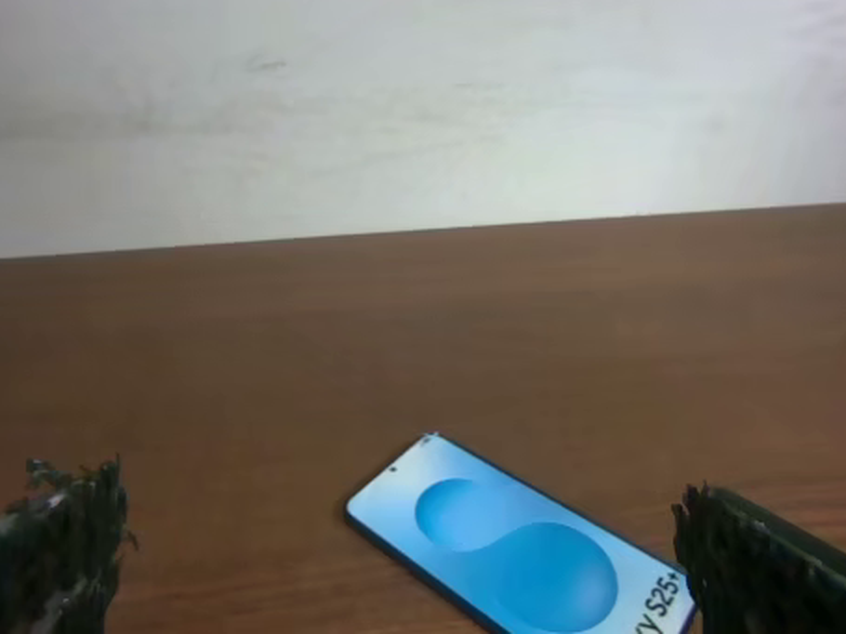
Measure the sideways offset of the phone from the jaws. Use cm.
5.6 centimetres to the right
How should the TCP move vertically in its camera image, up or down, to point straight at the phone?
down
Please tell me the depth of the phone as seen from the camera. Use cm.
about 27.5 centimetres
